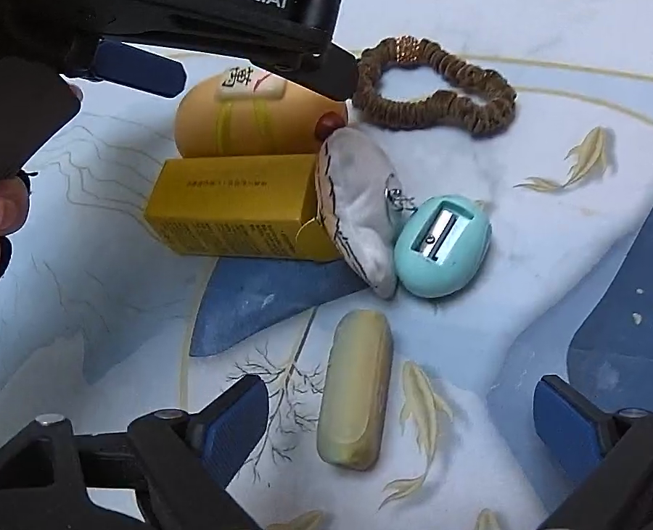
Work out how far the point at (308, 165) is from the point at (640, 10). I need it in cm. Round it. About 22 cm apart.
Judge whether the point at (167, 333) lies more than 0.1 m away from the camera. Yes.
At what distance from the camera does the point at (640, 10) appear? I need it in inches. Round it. Maybe 10 in.
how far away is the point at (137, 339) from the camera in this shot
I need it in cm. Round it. 22 cm, roughly.
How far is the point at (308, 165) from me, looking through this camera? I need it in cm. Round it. Looks like 20 cm.
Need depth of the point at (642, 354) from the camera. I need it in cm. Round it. The depth is 16 cm.
